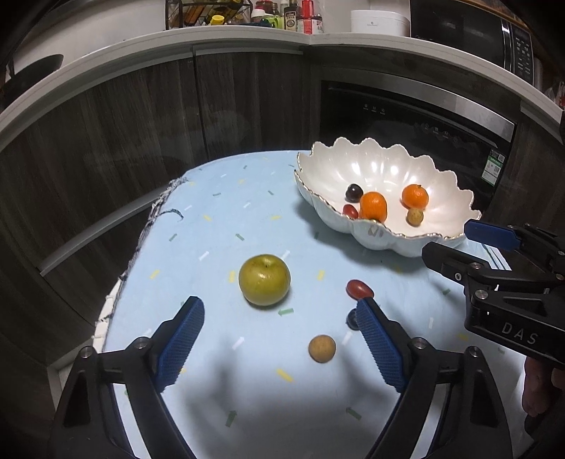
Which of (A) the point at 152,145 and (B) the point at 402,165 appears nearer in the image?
(B) the point at 402,165

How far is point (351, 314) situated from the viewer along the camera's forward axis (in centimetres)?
18.0

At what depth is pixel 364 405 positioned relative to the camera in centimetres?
12.5

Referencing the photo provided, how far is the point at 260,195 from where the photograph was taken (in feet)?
1.13

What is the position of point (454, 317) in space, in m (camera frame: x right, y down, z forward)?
(0.195, 0.085, 0.169)

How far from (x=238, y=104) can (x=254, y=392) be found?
601mm

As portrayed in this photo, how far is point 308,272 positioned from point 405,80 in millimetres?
538

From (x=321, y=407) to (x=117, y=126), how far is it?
1.857 ft

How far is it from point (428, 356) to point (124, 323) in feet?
0.83

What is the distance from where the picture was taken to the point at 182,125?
429mm

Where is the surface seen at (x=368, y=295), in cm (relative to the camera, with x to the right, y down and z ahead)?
(8.8, 5.4, 19.6)

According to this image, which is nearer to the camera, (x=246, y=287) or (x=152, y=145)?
(x=246, y=287)

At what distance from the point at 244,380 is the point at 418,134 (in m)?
0.62

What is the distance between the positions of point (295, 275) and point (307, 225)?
0.09 m

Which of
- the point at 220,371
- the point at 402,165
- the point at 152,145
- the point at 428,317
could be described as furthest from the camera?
the point at 152,145

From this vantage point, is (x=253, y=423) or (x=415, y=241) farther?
(x=415, y=241)

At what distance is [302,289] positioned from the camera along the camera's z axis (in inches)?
8.50

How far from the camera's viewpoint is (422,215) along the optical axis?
260mm

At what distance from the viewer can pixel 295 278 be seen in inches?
8.89

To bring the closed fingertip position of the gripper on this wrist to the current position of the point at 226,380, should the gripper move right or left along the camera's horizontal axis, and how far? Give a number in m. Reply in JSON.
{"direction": "left", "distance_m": 0.043}

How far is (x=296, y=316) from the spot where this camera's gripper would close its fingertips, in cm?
7.5

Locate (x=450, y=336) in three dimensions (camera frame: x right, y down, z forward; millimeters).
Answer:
(177, 99, 155)

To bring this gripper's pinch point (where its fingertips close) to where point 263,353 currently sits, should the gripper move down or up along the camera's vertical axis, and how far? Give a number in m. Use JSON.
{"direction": "down", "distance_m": 0.062}

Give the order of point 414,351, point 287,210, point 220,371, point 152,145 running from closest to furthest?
point 414,351, point 220,371, point 287,210, point 152,145

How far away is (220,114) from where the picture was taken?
0.48m

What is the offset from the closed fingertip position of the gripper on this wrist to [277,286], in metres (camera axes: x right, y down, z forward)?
(-0.001, 0.005, 0.052)

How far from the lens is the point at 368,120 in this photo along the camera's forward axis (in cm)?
52.1
